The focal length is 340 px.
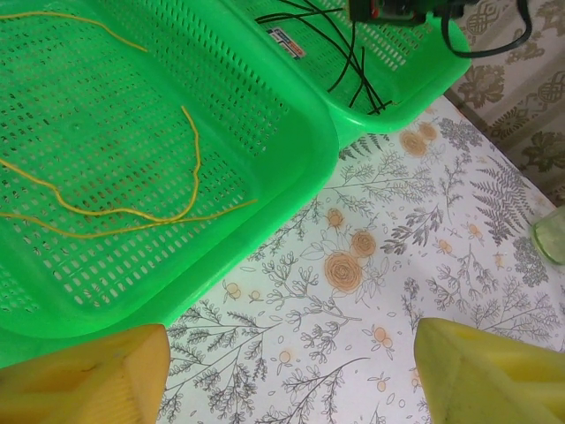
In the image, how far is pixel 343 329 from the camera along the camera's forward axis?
30.2cm

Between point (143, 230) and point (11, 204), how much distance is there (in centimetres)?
9.4

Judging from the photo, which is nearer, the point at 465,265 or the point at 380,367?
the point at 380,367

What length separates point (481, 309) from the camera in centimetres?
36.4

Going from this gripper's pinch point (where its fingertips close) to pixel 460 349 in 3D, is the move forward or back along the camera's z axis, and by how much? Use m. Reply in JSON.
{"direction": "back", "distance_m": 0.021}

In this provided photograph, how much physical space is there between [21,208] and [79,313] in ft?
0.300

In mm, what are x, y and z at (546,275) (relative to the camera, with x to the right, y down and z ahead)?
(321, 77, 419)

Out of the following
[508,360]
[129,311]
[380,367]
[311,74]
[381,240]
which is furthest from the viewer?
[311,74]

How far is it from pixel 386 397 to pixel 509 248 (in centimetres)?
25.6

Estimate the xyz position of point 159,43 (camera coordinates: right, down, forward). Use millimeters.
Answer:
(-123, -164, 332)

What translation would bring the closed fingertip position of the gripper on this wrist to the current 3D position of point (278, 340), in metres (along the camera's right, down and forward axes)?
(-0.008, 0.070, 0.186)

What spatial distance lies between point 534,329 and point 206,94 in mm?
428

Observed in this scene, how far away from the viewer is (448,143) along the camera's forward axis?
1.537ft

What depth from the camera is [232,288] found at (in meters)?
0.286

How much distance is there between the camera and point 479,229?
0.415 metres

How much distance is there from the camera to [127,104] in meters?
0.323

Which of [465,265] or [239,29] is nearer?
[239,29]

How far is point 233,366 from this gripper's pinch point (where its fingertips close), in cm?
19.1

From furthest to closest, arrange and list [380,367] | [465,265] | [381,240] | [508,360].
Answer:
[465,265] → [381,240] → [380,367] → [508,360]

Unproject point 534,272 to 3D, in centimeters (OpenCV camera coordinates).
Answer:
(30.4, 7.3, 41.5)

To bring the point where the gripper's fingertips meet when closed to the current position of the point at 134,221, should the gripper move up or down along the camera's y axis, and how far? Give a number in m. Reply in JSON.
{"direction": "up", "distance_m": 0.027}

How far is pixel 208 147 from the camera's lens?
331 millimetres

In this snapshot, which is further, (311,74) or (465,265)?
(311,74)

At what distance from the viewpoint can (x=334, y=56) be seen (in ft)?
1.507

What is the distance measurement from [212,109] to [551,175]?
52.0 cm

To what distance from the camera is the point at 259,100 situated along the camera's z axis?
0.960 ft

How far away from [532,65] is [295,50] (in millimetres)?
332
